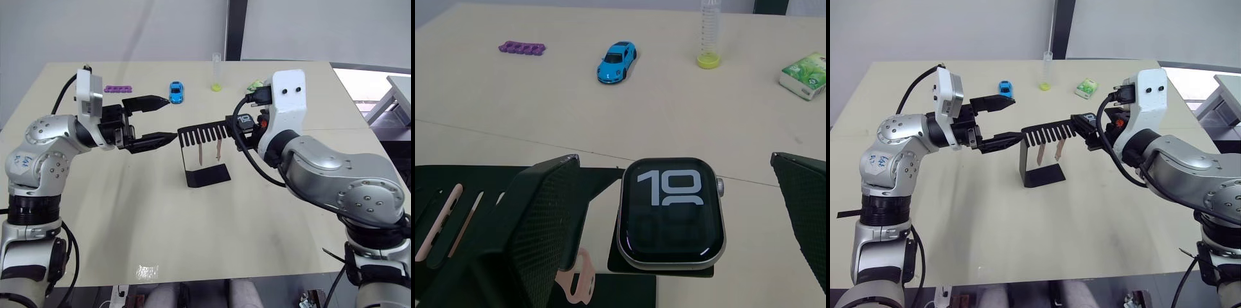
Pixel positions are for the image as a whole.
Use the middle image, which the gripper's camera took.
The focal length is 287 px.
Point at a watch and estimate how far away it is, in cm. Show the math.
Pixel: (670, 209)
Edges: (671, 158), (671, 268)
Size in pixels = 268 − 158 = 110 px
Real size ≈ 3.8 cm
Distance from the camera = focal length × real size ÷ size in pixels = 287 × 3.8 ÷ 110 = 9.9 cm
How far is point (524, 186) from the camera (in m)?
0.071
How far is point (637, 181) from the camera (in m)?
0.104
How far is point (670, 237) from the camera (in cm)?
9.0
